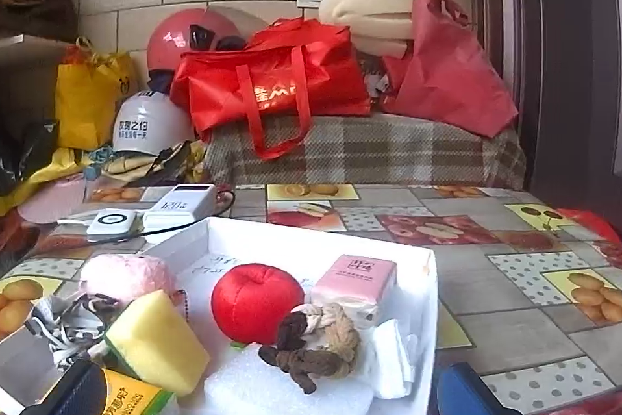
Q1. If air were blown at the yellow sponge at pixel (160, 343) from the photo's middle outward, which way would the yellow sponge at pixel (160, 343) be pushed, left or right?
A) right B) left
A1. B

Q2. A person stands opposite the camera, facing it. Is 'reach left from the red plush apple at pixel (256, 295)' the right advice for getting the yellow sponge at pixel (160, 343)?
A) yes B) no
A2. B

